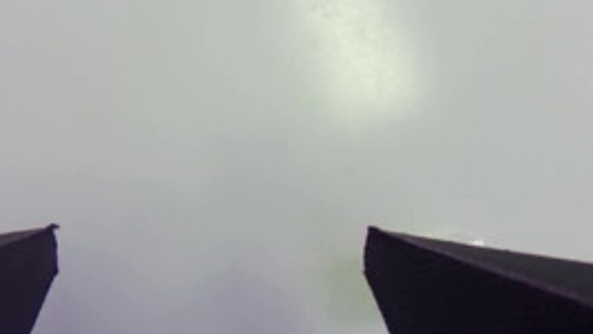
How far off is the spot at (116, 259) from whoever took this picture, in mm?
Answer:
191 millimetres
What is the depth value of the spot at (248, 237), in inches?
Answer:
7.8 inches
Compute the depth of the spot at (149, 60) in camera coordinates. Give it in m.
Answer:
0.191 metres
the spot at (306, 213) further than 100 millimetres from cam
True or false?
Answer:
true
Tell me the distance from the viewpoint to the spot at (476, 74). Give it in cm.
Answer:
20.7 centimetres
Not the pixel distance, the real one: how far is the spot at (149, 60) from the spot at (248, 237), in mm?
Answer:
81 millimetres
